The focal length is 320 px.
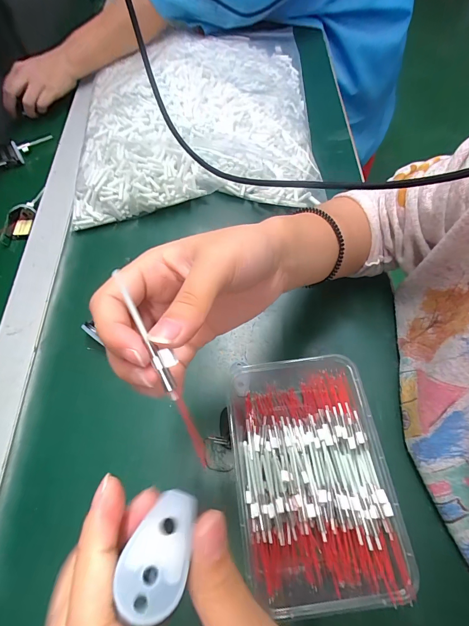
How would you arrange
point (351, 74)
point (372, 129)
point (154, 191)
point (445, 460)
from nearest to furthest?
1. point (445, 460)
2. point (154, 191)
3. point (351, 74)
4. point (372, 129)

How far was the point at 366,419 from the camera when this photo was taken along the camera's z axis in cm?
25.4

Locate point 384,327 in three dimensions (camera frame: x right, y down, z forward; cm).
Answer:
(16.0, 1.6, 34.0)

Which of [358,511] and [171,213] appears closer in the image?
[358,511]

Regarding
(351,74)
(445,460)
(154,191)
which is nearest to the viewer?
(445,460)

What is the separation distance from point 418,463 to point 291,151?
0.387 metres

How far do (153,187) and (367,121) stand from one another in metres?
0.683

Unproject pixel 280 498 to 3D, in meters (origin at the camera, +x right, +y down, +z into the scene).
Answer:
(0.035, 0.143, 0.245)

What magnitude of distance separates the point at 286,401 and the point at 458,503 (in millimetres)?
153

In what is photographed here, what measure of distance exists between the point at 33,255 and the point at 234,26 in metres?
0.543

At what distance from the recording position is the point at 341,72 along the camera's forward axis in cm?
69.4

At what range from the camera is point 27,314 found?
364 mm

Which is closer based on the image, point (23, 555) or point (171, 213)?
point (23, 555)

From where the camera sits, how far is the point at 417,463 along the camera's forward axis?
270mm

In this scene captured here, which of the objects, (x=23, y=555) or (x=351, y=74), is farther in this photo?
(x=351, y=74)

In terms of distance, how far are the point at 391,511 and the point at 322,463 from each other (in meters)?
0.053

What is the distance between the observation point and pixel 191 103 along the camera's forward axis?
1.516 feet

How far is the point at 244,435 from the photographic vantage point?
28.6 cm

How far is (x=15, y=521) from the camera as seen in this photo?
0.281 meters

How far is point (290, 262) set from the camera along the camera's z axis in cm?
19.9

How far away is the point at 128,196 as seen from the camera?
39.8cm

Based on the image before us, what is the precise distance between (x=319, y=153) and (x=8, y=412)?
1.652 ft

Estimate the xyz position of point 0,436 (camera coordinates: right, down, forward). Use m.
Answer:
(-0.226, 0.119, 0.307)
